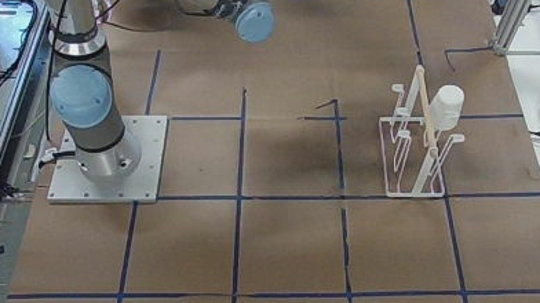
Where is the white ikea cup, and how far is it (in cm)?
(447, 106), 112.0 cm
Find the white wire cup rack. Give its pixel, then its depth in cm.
(413, 153), 123.7 cm
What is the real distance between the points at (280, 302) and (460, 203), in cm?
47.6
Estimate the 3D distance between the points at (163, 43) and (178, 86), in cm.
17.7
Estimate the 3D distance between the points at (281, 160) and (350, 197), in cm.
19.3
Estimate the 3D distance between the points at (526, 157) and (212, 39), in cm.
89.8
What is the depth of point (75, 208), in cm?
117.1
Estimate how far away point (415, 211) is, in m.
1.156
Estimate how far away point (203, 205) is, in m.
1.174
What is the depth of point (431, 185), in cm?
118.7
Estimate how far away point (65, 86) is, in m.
1.032
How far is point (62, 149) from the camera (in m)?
1.239
